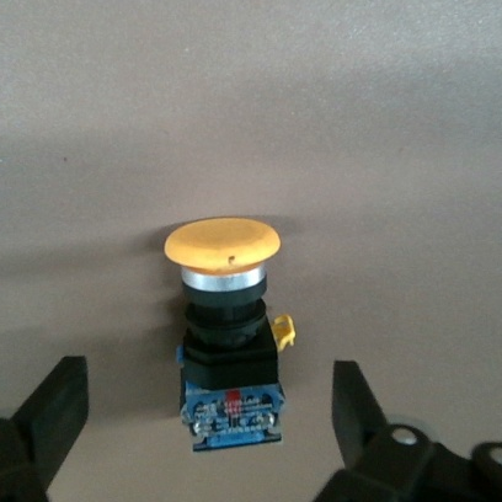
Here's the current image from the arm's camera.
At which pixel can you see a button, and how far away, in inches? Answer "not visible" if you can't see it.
(224,318), 6 in

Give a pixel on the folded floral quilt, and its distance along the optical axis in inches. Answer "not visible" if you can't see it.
not visible

